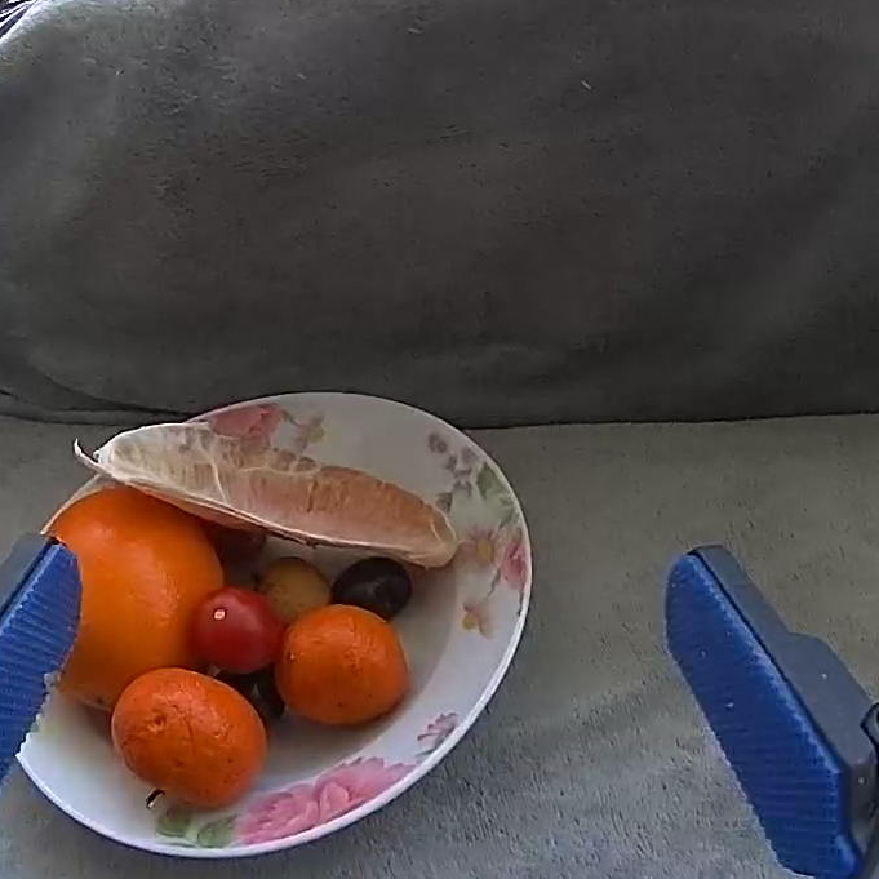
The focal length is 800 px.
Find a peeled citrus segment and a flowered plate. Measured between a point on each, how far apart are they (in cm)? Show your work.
Peeled citrus segment: pixel (236, 482), depth: about 23.5 cm
Flowered plate: pixel (323, 778), depth: about 18.7 cm
Offset across the image: about 7.8 cm
Depth offset = 23.5 - 18.7 = 4.8 cm
Straight-line distance = sqrt(offset across the image^2 + depth offset^2) = sqrt(7.8^2 + 4.8^2) = 9.2 cm
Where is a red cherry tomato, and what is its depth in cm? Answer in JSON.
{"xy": [236, 633], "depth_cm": 20.5}
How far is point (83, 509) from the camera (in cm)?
23.3
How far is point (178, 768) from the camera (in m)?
0.168
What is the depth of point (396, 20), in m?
0.227
